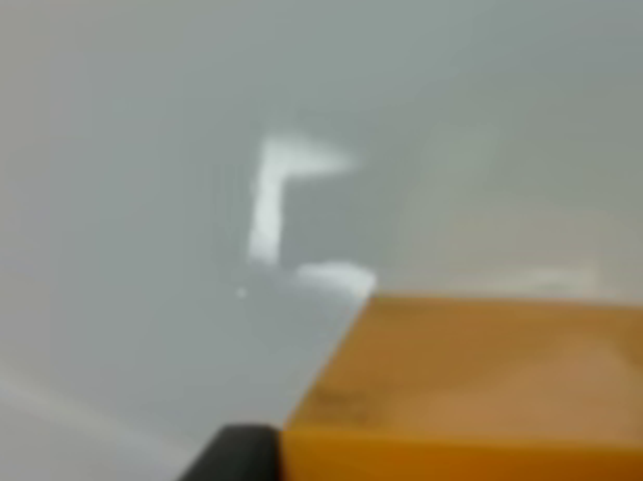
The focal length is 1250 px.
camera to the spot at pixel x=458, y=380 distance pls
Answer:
I'd say 12.1 cm.
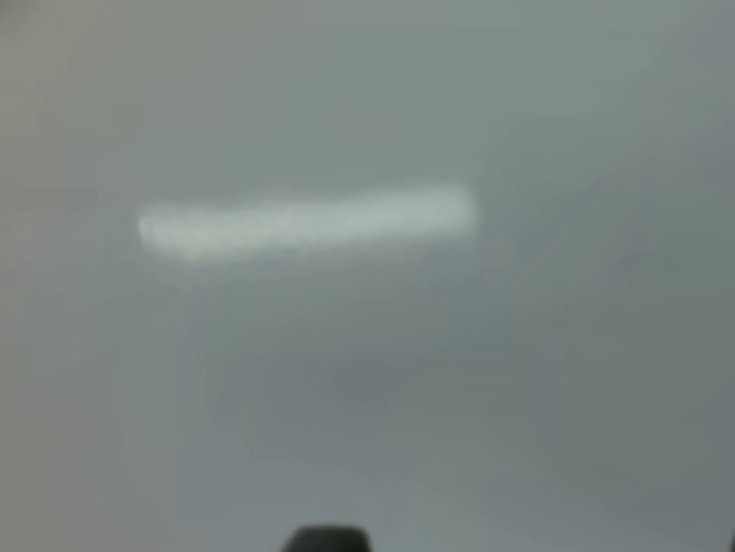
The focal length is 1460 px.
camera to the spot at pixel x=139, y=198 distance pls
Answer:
I'd say 25.7 cm.
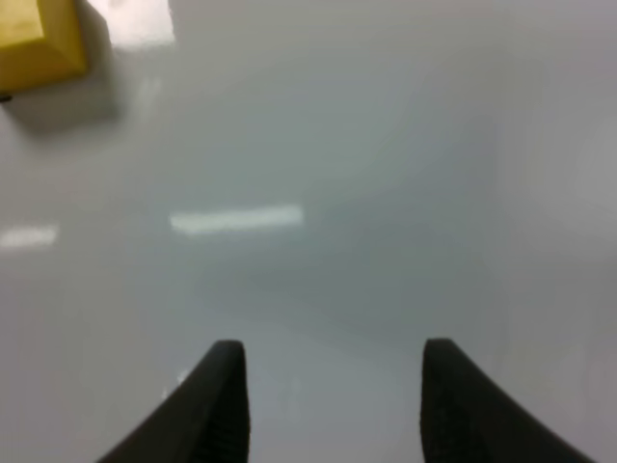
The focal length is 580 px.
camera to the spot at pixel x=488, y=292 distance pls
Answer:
I'd say 25.4 cm.
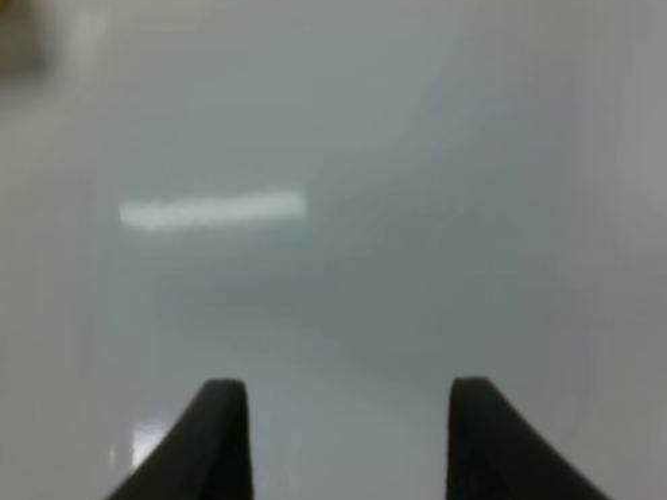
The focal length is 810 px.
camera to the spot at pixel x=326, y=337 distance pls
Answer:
I'd say 25.4 cm.
